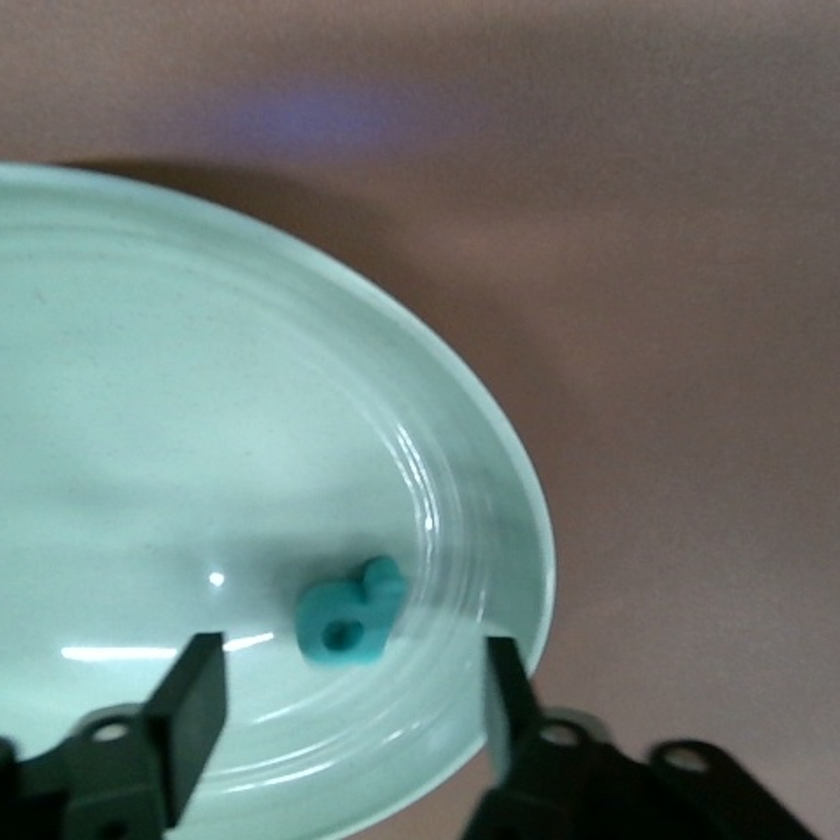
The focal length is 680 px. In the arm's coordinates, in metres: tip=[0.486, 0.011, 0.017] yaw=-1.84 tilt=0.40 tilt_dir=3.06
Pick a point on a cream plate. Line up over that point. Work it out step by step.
Cream plate: pixel (132, 419)
Spot straight below the gripper: (356, 630)
Offset right in the image ~ -0.045 m
Offset up in the image ~ 0.062 m
Image right, in the arm's axes = (cos(yaw), sin(yaw)) = (cos(-1.84), sin(-1.84)) = (-0.266, -0.964)
Image up, in the arm's axes = (-sin(yaw), cos(yaw)) = (0.964, -0.266)
Move = offset right * image right + offset up * image up = -0.045 * (-0.266, -0.964) + 0.062 * (0.964, -0.266) = (0.072, 0.027) m
Target = tip + move = (0.486, 0.011) + (0.072, 0.027) = (0.558, 0.038) m
Length of the move = sqrt(0.072**2 + 0.027**2) = 0.077 m
Lined up to begin with (within 0.02 m)? 0.077 >= 0.02, so no
